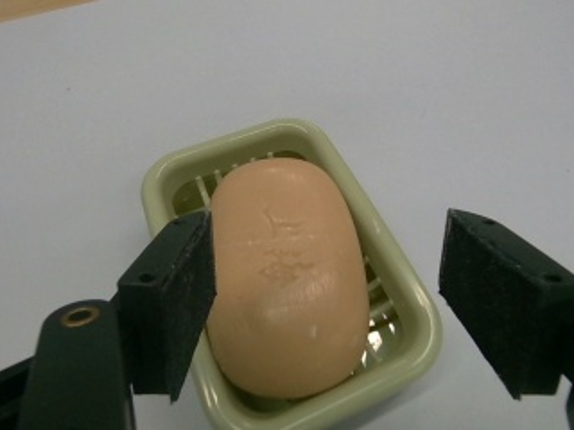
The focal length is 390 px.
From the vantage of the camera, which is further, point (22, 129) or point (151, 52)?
point (151, 52)

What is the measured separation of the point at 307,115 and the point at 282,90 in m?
0.025

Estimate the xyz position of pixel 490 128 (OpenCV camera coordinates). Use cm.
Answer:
(11.4, -4.9, 21.7)

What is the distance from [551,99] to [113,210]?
0.253m

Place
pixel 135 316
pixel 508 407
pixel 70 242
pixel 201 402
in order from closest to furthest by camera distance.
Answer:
1. pixel 135 316
2. pixel 201 402
3. pixel 508 407
4. pixel 70 242

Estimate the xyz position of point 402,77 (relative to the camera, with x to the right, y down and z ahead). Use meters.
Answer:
(0.071, -0.084, 0.238)

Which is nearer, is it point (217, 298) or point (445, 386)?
point (217, 298)

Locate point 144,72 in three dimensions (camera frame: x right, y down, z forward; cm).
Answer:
(-8.9, -8.9, 24.3)

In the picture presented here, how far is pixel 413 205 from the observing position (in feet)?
0.628

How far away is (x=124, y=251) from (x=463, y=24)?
26.1cm

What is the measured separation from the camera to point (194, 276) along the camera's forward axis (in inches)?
3.20

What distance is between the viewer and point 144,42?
0.846ft

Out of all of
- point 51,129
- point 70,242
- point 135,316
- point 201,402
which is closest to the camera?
point 135,316

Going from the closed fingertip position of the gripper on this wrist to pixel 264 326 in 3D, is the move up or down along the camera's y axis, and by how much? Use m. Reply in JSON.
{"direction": "down", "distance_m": 0.027}

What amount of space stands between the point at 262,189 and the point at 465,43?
7.79 inches

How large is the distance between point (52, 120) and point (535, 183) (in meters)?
0.265

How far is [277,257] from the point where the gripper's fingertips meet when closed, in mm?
21

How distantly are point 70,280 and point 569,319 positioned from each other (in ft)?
0.591

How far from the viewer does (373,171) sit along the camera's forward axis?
0.202m

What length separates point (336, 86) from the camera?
23.5cm

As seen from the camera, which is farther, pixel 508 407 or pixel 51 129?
pixel 51 129

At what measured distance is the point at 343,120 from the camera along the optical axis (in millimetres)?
220

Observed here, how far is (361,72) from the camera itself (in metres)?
0.241

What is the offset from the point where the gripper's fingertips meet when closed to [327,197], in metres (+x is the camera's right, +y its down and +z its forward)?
(0.005, -0.014, 0.030)

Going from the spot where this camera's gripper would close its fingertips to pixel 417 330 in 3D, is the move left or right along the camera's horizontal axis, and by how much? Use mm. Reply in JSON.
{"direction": "right", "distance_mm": 35}

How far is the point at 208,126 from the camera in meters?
0.219

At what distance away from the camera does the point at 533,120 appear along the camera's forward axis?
219 millimetres
